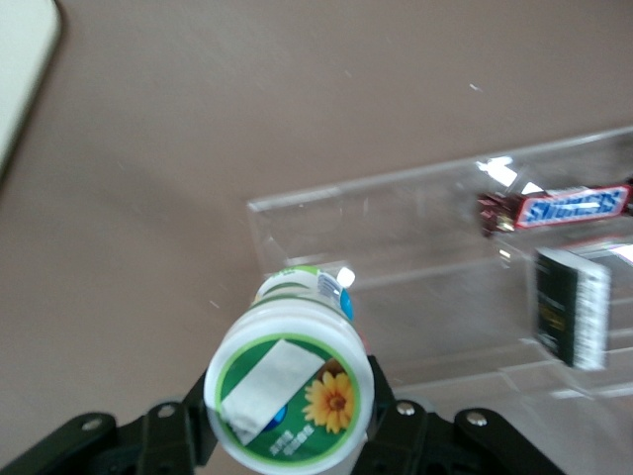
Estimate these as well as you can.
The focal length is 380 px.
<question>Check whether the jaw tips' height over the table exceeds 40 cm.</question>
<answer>nope</answer>
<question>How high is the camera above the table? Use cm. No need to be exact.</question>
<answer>It's 39 cm up.</answer>
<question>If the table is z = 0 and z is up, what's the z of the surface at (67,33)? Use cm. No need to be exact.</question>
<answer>Its height is 0 cm.</answer>
